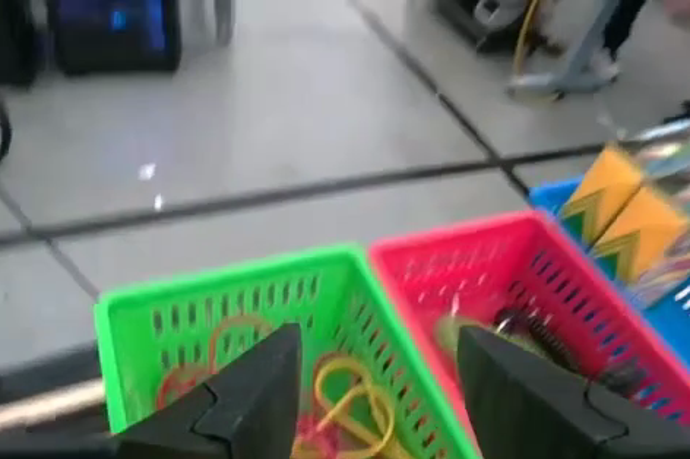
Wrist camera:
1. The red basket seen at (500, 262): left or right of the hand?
Right
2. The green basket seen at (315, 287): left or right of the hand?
Left
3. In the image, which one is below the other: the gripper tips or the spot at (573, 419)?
The spot at (573, 419)
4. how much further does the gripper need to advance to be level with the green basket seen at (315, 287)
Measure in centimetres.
~11.0 cm
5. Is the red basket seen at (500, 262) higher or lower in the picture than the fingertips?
Higher
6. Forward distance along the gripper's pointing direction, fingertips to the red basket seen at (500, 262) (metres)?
~0.159 m
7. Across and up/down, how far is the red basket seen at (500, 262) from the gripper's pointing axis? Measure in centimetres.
8.1 cm to the right, then 3.4 cm down
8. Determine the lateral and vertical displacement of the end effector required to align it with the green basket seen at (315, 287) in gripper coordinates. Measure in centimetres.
2.2 cm to the left, then 3.0 cm down
